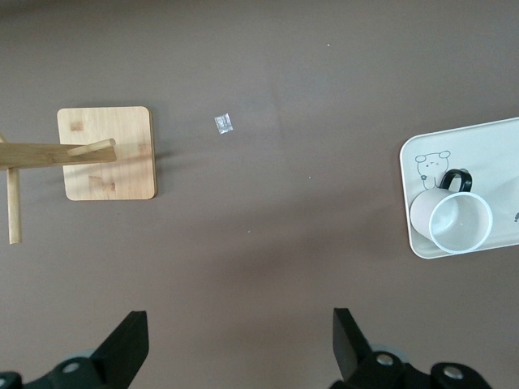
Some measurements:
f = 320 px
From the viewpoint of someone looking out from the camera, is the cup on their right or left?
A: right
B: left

A

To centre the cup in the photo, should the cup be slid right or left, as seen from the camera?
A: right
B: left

B

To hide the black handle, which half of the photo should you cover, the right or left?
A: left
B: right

B

